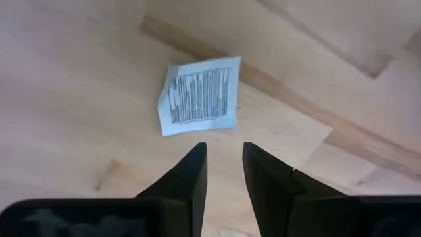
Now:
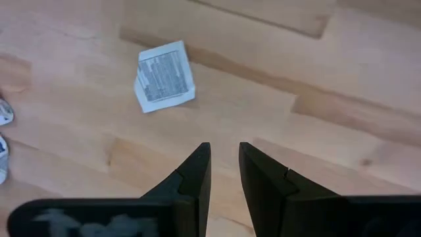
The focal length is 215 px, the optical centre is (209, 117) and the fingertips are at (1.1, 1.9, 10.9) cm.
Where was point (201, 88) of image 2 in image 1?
[242, 113]
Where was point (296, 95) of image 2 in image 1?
[332, 128]
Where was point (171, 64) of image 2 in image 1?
[216, 83]
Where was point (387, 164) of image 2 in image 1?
[373, 184]
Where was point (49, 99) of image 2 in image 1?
out of view
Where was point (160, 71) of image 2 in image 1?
[200, 90]
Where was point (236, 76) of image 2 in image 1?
[285, 104]
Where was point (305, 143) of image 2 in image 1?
[322, 168]
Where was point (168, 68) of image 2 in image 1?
[211, 87]
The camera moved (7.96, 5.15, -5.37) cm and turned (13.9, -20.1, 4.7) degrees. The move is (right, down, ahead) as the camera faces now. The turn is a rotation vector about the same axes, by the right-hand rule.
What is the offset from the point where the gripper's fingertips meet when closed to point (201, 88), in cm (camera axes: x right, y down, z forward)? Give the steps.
Same point in image 1: (242, 113)
Lens distortion: small
Corrected for the turn = (242, 113) rotated by (-13.9, 20.1, -4.7) degrees = (332, 163)
Shift in x = 332 - 201 = 131 px
Pixels from centre = 332 - 209 = 123 px
Depth = (focal length × move right - pixels from centre × move ahead) / shift = (215 × 7.96 - 123 × (-5.37)) / 131 = (1711.4 - (-660.51)) / 131 = 2371.91 / 131 = 18.1 cm
Right of the camera = (x - centre x) × depth / focal length = (201 - 209) × 18.1 / 215 = -0.7 cm
Down from the camera = (y - centre y) × depth / focal length = (88 - 117) × 18.1 / 215 = -2.4 cm
From the fingertips = (right, down, depth) - fingertips = (-0.7, -2.4, 18.1) - (1.1, 1.9, 10.9) = (-1.8, -4.3, 7.2) cm
Between the fingers? no
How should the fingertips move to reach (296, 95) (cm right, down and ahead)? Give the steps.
Same point in image 1: (332, 128)
Lens distortion: small
Corrected for the turn = (332, 128) rotated by (-13.9, 20.1, -4.7) degrees = (478, 178)
Shift in x = 478 - 296 = 182 px
Pixels from centre = 478 - 209 = 269 px
Depth = (focal length × move right - pixels from centre × move ahead) / shift = (215 × 7.96 - 269 × (-5.37)) / 182 = (1711.4 - (-1444.53)) / 182 = 3155.93 / 182 = 17.3 cm
Right of the camera = (x - centre x) × depth / focal length = (296 - 209) × 17.3 / 215 = 7.0 cm
Down from the camera = (y - centre y) × depth / focal length = (95 - 117) × 17.3 / 215 = -1.8 cm
From the fingertips = (right, down, depth) - fingertips = (7.0, -1.8, 17.3) - (1.1, 1.9, 10.9) = (5.9, -3.7, 6.4) cm
Between the fingers? no
